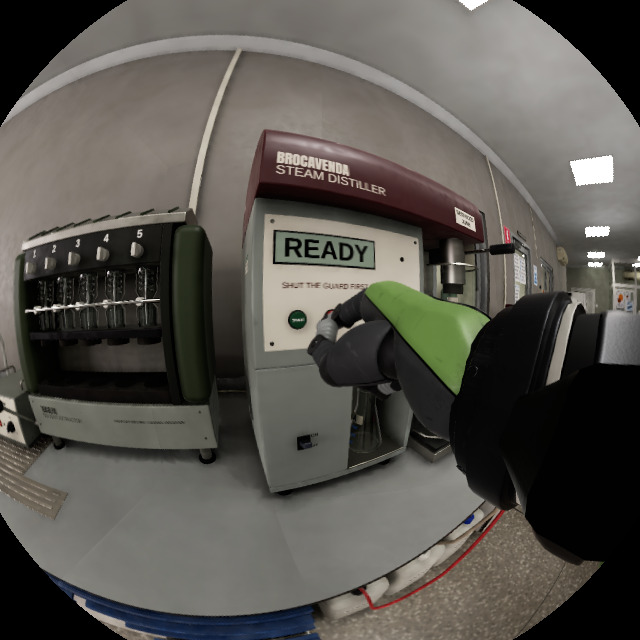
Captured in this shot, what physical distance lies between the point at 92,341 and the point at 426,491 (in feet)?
2.445

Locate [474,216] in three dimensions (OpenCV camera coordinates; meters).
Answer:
(0.342, -0.229, 0.380)

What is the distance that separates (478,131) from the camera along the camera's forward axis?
1211 millimetres

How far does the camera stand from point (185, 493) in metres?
0.289

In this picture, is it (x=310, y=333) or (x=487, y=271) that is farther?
(x=487, y=271)

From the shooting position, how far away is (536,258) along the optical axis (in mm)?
2141

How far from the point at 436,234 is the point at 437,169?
4.226 ft

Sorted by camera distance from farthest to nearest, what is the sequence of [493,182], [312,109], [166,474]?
[493,182], [312,109], [166,474]

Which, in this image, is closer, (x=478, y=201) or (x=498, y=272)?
(x=478, y=201)

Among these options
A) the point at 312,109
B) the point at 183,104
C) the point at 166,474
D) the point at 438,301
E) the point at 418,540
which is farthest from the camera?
the point at 312,109

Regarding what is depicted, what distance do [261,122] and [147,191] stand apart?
597mm

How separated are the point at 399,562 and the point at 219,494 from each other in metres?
0.337

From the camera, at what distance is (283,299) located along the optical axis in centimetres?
28.6

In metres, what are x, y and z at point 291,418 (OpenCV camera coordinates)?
(-0.042, 0.145, 0.308)

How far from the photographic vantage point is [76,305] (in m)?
0.259

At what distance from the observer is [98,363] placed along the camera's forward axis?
37.2cm

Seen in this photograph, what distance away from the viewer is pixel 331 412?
0.332m

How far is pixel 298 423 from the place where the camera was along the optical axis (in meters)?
0.313

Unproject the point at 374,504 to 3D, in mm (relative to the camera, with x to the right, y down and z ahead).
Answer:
(99, 336, 305)

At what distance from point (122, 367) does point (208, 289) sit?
0.315m

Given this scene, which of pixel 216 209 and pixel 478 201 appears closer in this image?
pixel 216 209

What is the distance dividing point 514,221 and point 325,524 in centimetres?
307.0

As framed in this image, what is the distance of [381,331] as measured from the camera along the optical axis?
90 mm
